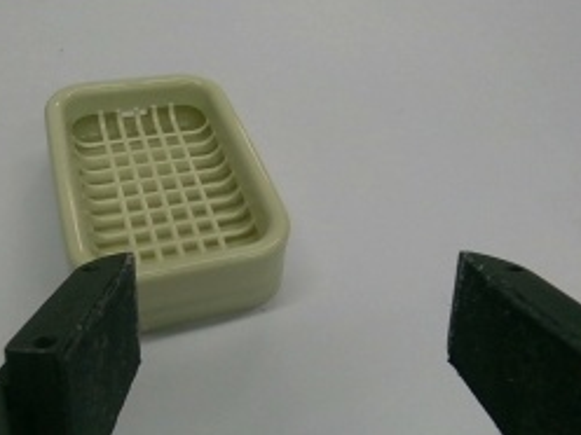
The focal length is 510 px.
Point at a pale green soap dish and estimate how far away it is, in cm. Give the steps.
Pixel: (167, 192)
Edge pixels: (61, 215), (269, 181)
Size in pixels = √((269 − 61)² + (215 − 181)²) = 211 px
Physical size ≈ 8.4 cm
Depth = focal length × physical size ÷ size in pixels = 510 × 8.4 ÷ 211 = 20.3 cm
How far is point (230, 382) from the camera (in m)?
0.189
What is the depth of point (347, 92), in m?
0.320
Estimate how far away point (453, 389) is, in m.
0.196
